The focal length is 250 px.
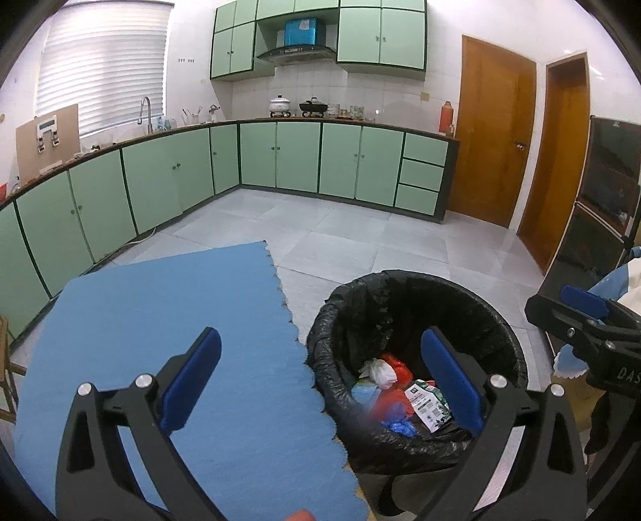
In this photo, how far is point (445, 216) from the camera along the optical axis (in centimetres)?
225.9

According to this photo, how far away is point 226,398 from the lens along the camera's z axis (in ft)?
0.81

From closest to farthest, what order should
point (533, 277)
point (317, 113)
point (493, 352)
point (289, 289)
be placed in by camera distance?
point (493, 352), point (289, 289), point (533, 277), point (317, 113)

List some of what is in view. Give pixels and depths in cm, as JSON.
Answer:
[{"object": "blue foam mat", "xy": [168, 341], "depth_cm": 30.4}, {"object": "white pot", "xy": [279, 105], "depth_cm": 220.6}]

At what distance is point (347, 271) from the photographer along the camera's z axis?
1.38 meters

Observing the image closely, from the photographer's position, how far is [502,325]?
13.57 inches

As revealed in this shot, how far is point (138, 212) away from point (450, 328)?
2.00 metres

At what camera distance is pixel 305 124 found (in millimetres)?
2029

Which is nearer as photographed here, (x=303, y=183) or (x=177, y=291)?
(x=177, y=291)

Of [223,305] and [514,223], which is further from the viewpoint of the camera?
[514,223]

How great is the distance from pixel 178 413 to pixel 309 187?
243.0cm

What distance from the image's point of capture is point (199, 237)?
1.62m

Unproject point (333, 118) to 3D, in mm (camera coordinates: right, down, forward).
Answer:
(92, -1303, 1970)

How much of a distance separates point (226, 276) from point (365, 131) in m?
1.94

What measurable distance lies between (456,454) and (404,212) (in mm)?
2168

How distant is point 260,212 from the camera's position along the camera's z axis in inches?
80.44

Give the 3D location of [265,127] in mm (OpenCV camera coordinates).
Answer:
(-584, -1356, 2171)

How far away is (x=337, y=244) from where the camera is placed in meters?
1.64
